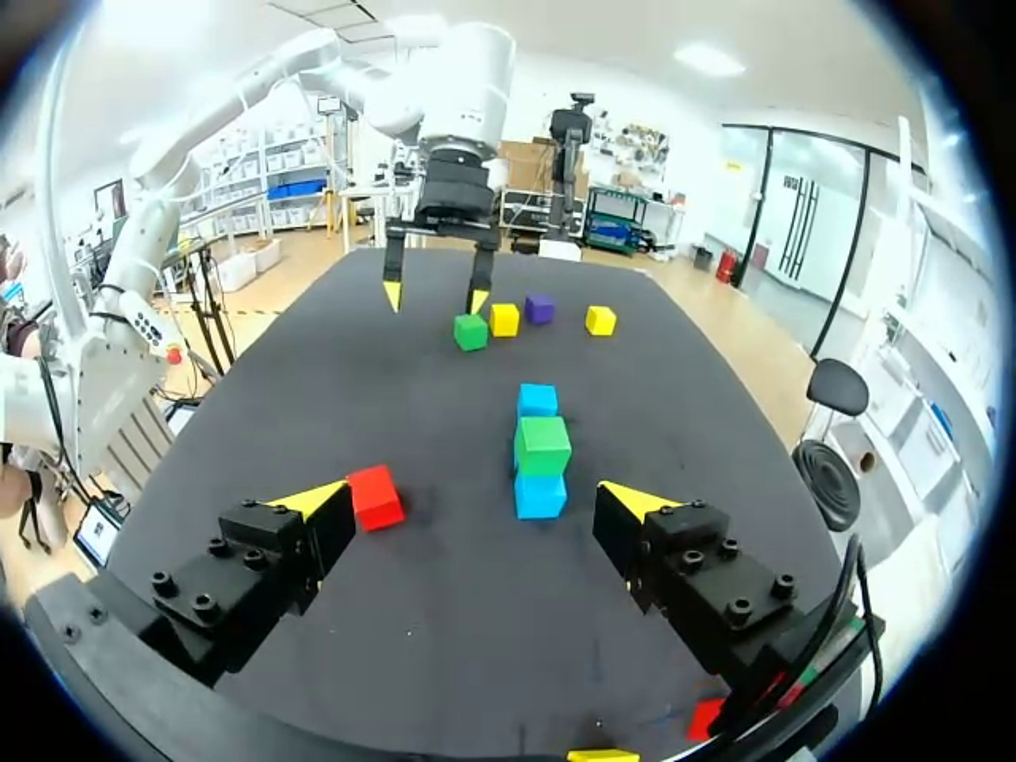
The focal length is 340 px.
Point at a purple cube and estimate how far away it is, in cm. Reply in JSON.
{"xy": [537, 302], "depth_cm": 44.4}
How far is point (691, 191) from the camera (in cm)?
364.5
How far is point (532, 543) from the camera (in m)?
0.205
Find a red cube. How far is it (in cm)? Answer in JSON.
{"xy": [375, 499], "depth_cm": 19.2}
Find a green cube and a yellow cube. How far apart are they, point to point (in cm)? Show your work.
Green cube: at (542, 443), depth ~ 20.5 cm
Yellow cube: at (600, 318), depth ~ 43.1 cm
Offset in the image plane ~ 16.6 cm
Depth offset = 43.1 - 20.5 = 22.6 cm
Total distance = sqrt(offset in the image plane**2 + depth offset**2) = sqrt(16.6**2 + 22.6**2) = 28.0 cm
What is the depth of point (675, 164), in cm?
346.5
